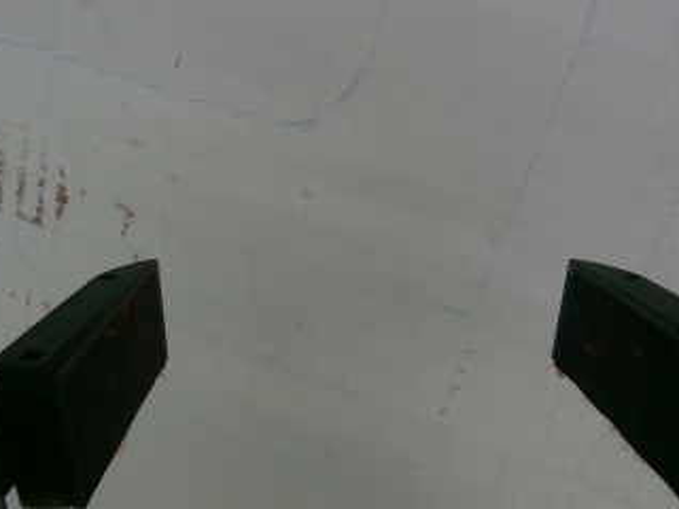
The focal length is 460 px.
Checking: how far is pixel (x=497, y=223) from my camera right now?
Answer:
Depth: 17.9 cm.
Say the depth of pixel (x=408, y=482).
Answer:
About 20.8 cm.
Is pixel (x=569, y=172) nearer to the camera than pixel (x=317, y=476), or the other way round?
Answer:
Pixel (x=569, y=172), it seems.
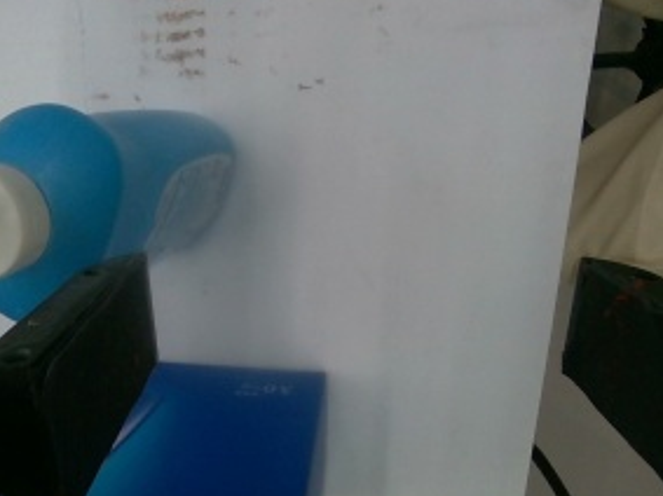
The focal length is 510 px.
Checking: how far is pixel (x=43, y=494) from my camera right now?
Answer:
Depth: 6.5 cm.
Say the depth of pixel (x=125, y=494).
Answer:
About 21.9 cm.
